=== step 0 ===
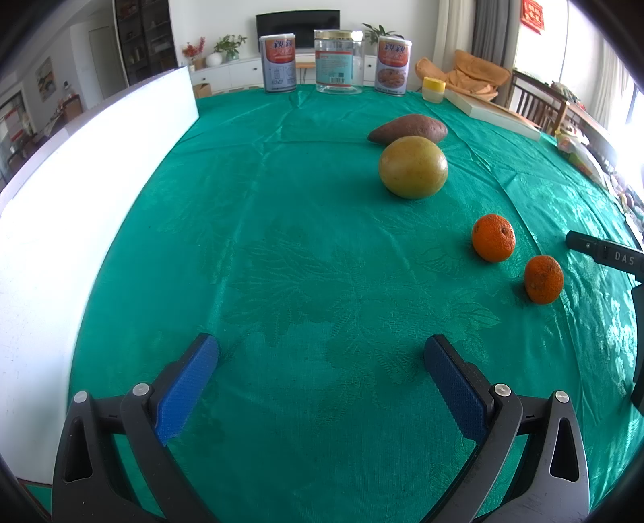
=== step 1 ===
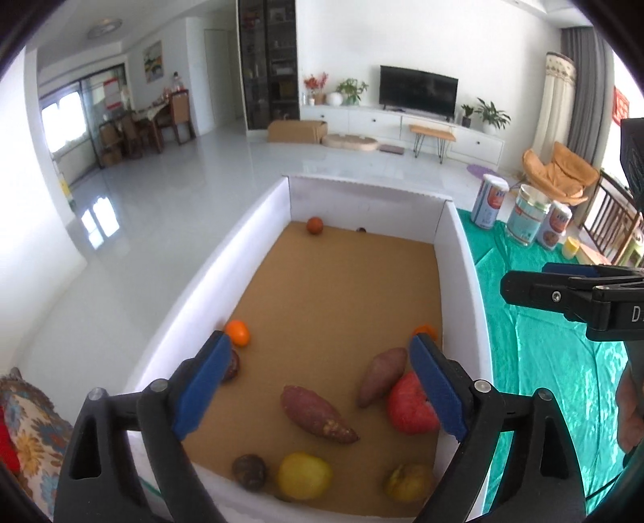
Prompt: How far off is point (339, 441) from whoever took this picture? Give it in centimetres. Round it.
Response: 20 cm.

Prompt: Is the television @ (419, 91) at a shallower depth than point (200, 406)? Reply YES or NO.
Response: NO.

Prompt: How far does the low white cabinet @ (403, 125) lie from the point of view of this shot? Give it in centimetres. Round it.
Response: 228 cm.

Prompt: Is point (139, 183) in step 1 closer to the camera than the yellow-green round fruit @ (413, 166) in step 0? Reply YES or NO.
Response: NO.

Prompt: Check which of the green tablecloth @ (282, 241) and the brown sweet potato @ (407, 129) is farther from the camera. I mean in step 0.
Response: The brown sweet potato.

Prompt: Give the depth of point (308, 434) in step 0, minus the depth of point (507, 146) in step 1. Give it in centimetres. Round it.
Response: -188 cm.

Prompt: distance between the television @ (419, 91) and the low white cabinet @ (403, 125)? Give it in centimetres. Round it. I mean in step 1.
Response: 48 cm.

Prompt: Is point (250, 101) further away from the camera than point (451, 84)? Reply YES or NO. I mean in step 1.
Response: YES.

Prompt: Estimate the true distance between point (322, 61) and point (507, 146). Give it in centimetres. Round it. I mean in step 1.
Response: 234 cm.

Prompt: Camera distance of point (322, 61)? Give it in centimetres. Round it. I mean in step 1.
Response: 217 cm.

